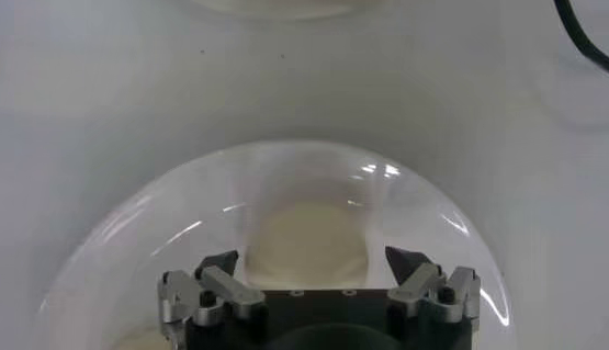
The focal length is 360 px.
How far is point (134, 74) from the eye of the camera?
0.225m

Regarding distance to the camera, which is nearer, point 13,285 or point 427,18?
point 13,285

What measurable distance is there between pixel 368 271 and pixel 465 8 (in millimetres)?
201

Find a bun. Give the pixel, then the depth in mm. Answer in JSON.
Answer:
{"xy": [309, 239], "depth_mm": 235}

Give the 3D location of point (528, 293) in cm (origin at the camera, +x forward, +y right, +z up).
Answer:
(28.0, 17.3, -9.1)

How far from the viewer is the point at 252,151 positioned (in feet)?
0.698

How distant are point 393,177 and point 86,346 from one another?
0.704 ft

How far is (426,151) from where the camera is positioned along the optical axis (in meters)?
0.261

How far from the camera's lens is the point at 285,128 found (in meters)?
0.244

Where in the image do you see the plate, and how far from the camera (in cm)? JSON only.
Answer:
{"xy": [143, 250], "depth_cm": 21.6}

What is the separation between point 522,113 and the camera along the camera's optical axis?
0.273m

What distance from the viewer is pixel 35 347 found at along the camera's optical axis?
7.97 inches

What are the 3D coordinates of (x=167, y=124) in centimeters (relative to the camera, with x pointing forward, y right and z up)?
(23.0, -8.8, 3.2)

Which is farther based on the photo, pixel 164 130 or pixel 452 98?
pixel 452 98

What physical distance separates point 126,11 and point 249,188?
0.135 meters

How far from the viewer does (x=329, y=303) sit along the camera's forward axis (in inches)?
6.15

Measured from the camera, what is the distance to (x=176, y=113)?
231 mm

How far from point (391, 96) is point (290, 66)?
0.074 metres
